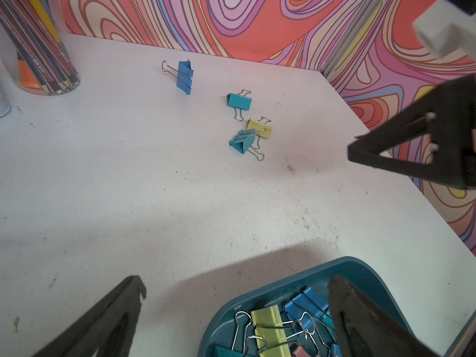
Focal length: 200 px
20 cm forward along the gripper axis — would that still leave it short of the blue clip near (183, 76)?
yes
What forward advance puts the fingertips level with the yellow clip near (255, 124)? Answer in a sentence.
Moving straight along its axis, the tool tip reaches the level of the yellow clip near (255, 124) after 34.8 cm.
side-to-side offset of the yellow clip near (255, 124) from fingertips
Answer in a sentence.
With respect to the gripper tips, the lateral displacement of the yellow clip near (255, 124) is 4.6 cm right.
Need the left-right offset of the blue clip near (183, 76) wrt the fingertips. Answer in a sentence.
To line the gripper up with the blue clip near (183, 76), it needs to move 9.8 cm left.
